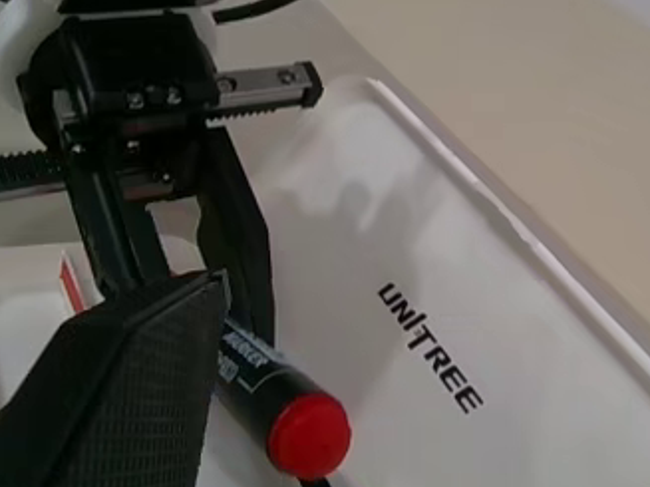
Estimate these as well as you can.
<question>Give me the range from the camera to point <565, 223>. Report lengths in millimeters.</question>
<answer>422 millimeters, roughly.</answer>
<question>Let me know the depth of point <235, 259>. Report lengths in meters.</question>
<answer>Looks like 0.217 meters.</answer>
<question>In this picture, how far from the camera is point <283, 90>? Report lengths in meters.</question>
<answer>About 0.239 meters from the camera.</answer>
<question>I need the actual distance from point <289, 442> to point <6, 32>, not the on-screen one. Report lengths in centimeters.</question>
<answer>About 13.6 centimeters, straight-line.</answer>
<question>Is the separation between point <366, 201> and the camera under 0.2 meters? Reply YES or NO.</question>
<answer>NO</answer>
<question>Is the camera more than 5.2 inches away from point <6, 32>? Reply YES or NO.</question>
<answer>YES</answer>
